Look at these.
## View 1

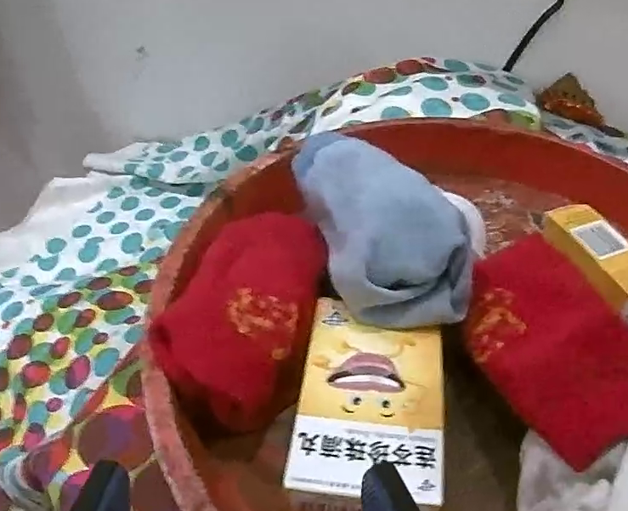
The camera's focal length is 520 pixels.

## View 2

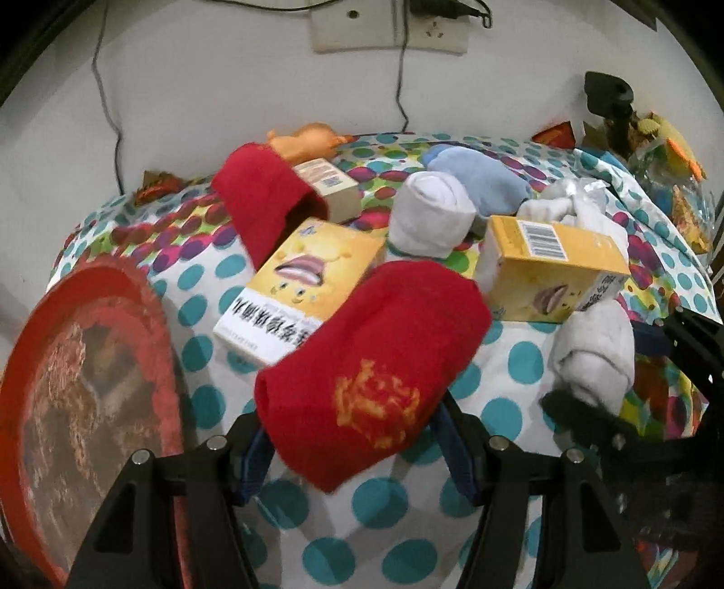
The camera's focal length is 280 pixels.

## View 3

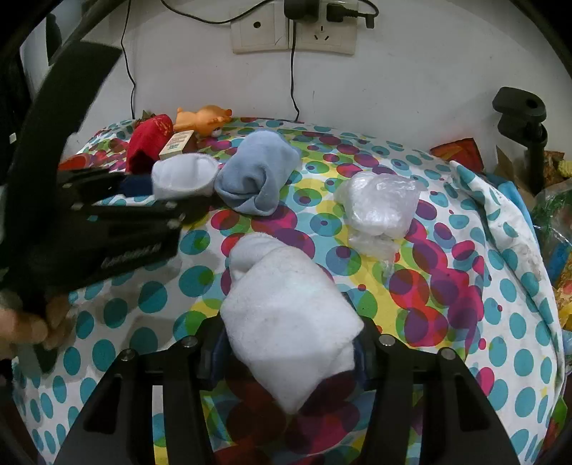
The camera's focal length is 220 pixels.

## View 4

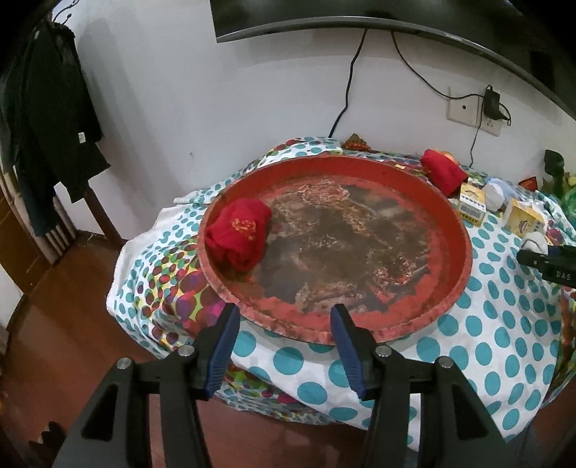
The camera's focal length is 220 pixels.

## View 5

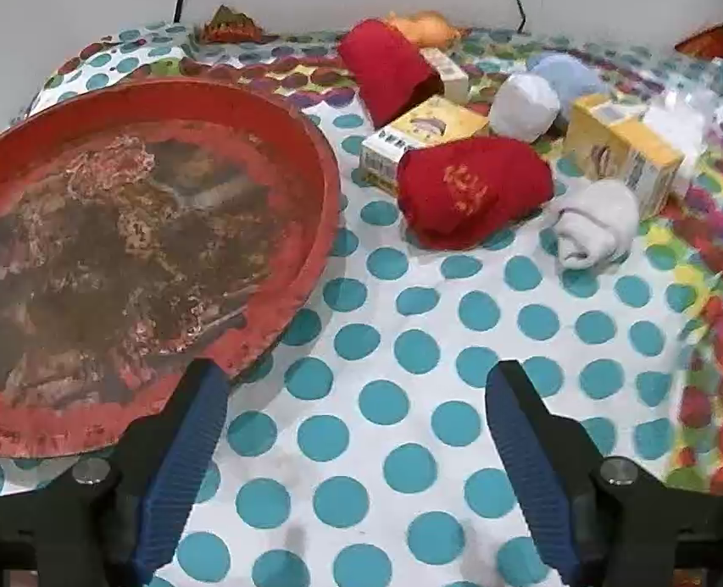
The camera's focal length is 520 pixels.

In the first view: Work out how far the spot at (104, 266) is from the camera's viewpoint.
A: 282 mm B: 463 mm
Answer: B: 463 mm
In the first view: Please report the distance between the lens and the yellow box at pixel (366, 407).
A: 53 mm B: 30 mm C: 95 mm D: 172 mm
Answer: D: 172 mm
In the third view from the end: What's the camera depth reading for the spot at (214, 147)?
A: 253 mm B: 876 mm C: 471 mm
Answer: A: 253 mm
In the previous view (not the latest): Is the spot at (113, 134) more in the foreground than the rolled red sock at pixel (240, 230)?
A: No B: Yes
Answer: A: No
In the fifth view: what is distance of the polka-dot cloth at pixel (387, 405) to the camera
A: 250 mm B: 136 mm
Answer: A: 250 mm
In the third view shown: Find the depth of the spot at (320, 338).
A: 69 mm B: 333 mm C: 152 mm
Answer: A: 69 mm
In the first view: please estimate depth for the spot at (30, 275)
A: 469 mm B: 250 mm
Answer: A: 469 mm
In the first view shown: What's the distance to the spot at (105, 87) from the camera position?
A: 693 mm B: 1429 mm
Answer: A: 693 mm
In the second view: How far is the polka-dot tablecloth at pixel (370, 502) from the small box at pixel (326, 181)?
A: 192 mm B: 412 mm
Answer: A: 192 mm
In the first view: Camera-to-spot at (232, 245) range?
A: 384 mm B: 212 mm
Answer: B: 212 mm
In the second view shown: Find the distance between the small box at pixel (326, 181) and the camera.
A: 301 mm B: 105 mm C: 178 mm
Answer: C: 178 mm
